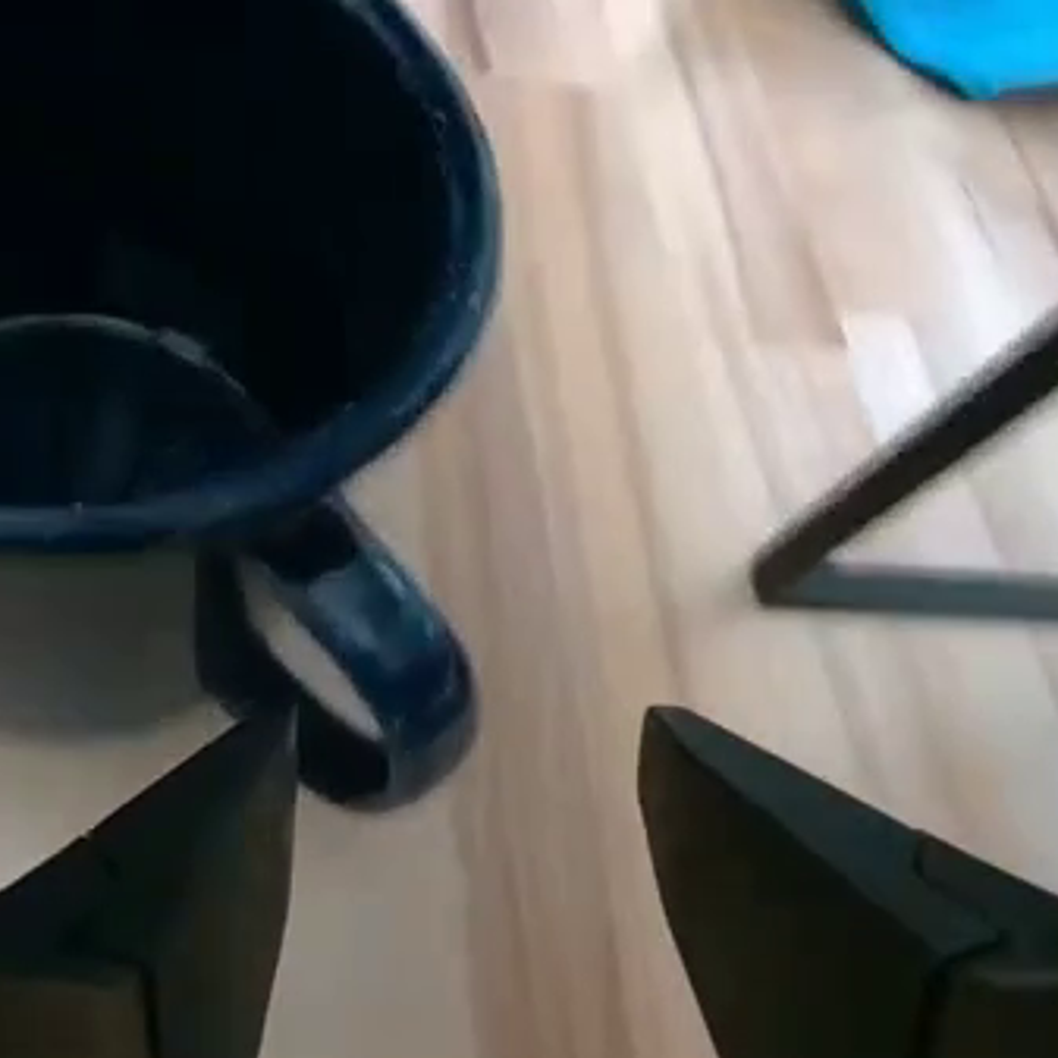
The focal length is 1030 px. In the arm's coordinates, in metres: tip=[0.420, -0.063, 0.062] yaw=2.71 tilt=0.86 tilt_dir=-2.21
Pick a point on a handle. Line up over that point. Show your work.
Handle: at (356, 601)
Going straight down, the gripper lands at: (426, 802)
Error right in the picture ≈ -0.014 m
Error up in the picture ≈ 0.017 m
Picture right, in the arm's axes = (cos(yaw), sin(yaw)) = (cos(2.71), sin(2.71)) = (-0.908, 0.418)
Picture up, in the arm's axes = (-sin(yaw), cos(yaw)) = (-0.418, -0.908)
Move = error right * picture right + error up * picture up = -0.014 * (-0.908, 0.418) + 0.017 * (-0.418, -0.908) = (0.006, -0.021) m
Goal = tip + move = (0.420, -0.063) + (0.006, -0.021) = (0.426, -0.084) m
Length of the move = sqrt(0.006^2 + (-0.021)^2) = 0.022 m
Lined up before the move (within 0.02 m)? 0.022 >= 0.02, so no
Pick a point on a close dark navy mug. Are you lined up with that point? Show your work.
Close dark navy mug: at (23, 268)
Going straight down, the gripper lands at: (426, 802)
Error right in the picture ≈ -0.068 m
Error up in the picture ≈ 0.100 m
Picture right, in the arm's axes = (cos(yaw), sin(yaw)) = (cos(2.71), sin(2.71)) = (-0.908, 0.418)
Picture up, in the arm's axes = (-sin(yaw), cos(yaw)) = (-0.418, -0.908)
Move = error right * picture right + error up * picture up = -0.068 * (-0.908, 0.418) + 0.100 * (-0.418, -0.908) = (0.020, -0.119) m
Goal = tip + move = (0.420, -0.063) + (0.020, -0.119) = (0.440, -0.182) m
Length of the move = sqrt(0.020^2 + (-0.119)^2) = 0.121 m
Lined up (within 0.02 m)? 0.121 >= 0.02, so no
